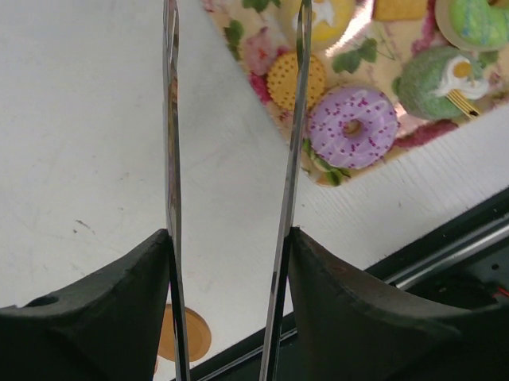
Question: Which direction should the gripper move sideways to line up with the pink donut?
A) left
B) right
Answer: B) right

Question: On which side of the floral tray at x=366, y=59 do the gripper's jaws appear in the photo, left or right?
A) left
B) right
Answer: A) left

